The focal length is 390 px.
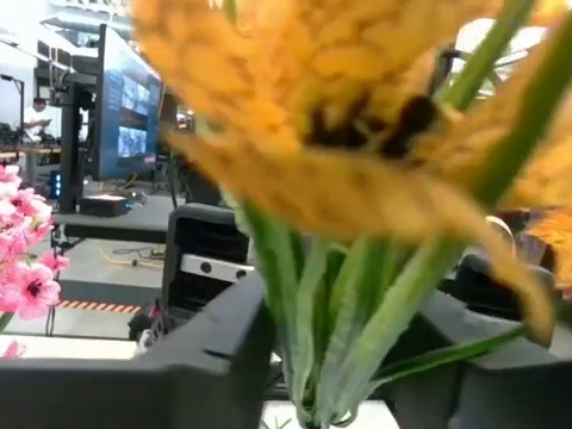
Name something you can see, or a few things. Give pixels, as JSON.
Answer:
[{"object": "yellow blossoms", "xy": [354, 107]}]

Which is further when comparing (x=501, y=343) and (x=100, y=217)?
(x=100, y=217)

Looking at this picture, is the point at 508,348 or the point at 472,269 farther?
the point at 472,269

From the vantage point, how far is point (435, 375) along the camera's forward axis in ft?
0.222

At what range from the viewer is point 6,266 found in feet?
0.790

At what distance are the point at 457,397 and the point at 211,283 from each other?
161 mm

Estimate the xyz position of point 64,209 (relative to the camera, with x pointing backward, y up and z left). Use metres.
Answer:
(-1.212, 0.017, 0.699)

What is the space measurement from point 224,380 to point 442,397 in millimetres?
38

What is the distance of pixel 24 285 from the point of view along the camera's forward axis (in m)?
0.254

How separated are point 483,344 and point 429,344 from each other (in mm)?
10

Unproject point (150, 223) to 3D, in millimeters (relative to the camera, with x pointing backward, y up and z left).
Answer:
(-1220, -28, 429)

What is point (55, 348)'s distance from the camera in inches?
27.81

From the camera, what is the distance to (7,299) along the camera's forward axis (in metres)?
0.236

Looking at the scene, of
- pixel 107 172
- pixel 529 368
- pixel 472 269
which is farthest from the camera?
pixel 107 172

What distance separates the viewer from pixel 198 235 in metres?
0.204

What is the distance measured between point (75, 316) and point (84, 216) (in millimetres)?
1640

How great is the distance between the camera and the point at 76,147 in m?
1.179

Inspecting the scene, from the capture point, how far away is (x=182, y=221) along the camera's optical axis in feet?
0.659
